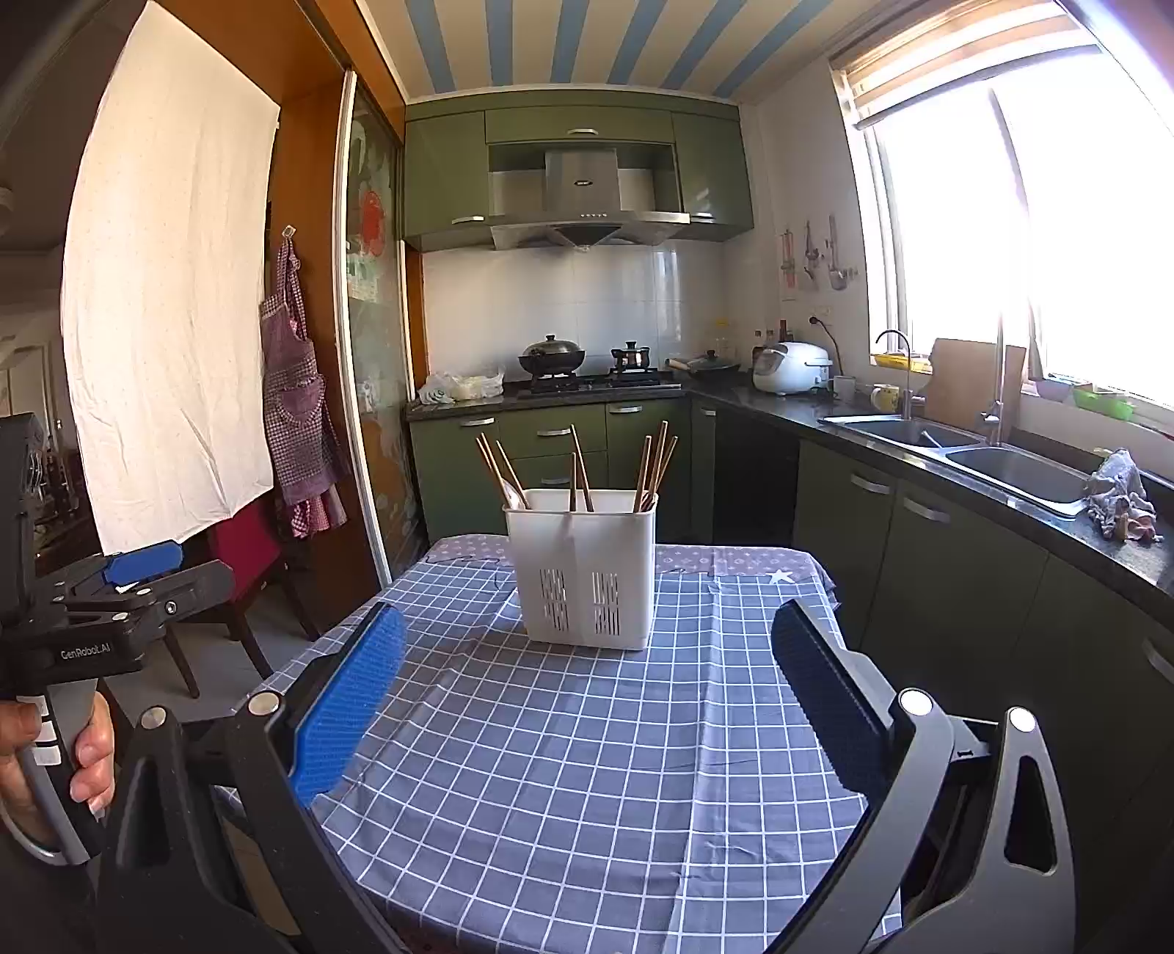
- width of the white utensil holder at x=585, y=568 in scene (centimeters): 14
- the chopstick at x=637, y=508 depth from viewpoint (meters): 0.41
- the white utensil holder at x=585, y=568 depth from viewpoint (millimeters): 424
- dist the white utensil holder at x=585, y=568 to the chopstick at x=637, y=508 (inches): 3
